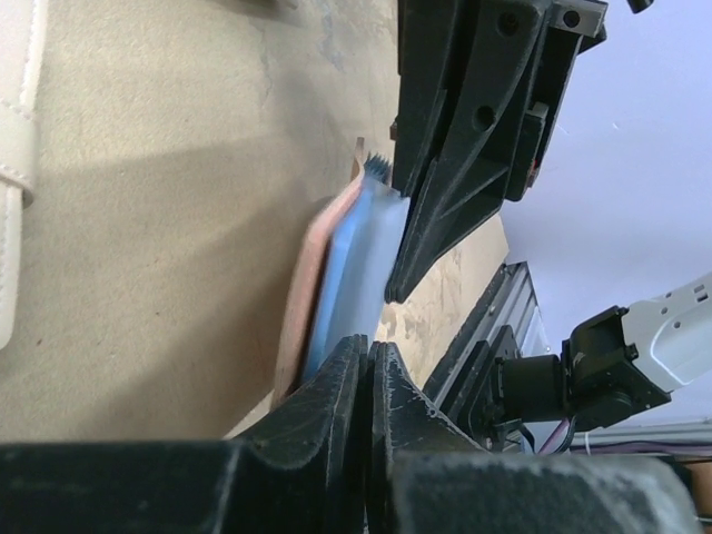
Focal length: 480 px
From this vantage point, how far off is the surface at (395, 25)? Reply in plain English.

Along the camera's viewing axis, the surface at (395, 25) is 45.2 cm out.

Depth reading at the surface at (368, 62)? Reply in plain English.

The estimated depth of the surface at (368, 62) from the camera is 38.5 cm.

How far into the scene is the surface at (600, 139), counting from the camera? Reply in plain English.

The surface at (600, 139) is at a depth of 62.0 cm.

